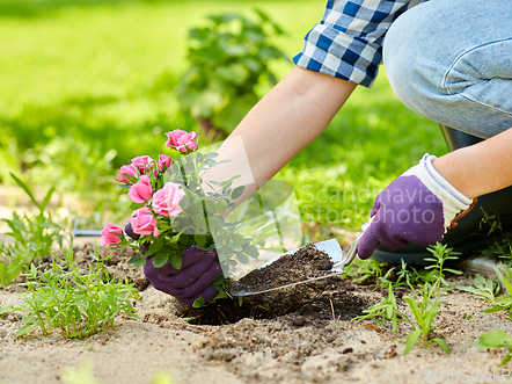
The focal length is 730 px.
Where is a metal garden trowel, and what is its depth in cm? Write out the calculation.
Position in the image: (321, 246)
Edge pixels: (231, 294), (371, 221)
Span in the image = sqrt((371 - 231)^2 + (294 - 221)^2) = 158 px
Physical span: about 20.5 cm
Depth = focal length * physical span / span in the image = 730 * 20.5 / 158 = 94.7 cm
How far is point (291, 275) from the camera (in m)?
0.93
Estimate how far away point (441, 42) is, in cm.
92.7
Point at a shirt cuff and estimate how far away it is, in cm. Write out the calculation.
Position in the image: (339, 56)
Edge pixels: (304, 45), (379, 65)
Span in the image = sqrt((379 - 304)^2 + (65 - 45)^2) = 78 px
Physical span: about 10.8 cm
Depth = focal length * physical span / span in the image = 730 * 10.8 / 78 = 101.1 cm
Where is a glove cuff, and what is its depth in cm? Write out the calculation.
Position in the image: (440, 188)
Edge pixels: (419, 162), (459, 212)
Span in the image = sqrt((459 - 419)^2 + (212 - 162)^2) = 64 px
Physical span: about 7.4 cm
Depth = focal length * physical span / span in the image = 730 * 7.4 / 64 = 84.4 cm
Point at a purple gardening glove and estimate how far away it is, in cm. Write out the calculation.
Position in the image: (414, 210)
Edge pixels: (358, 247), (452, 186)
Span in the image = sqrt((452 - 358)^2 + (247 - 186)^2) = 112 px
Physical span: about 13.2 cm
Depth = focal length * physical span / span in the image = 730 * 13.2 / 112 = 86.0 cm
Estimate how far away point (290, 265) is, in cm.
94.8
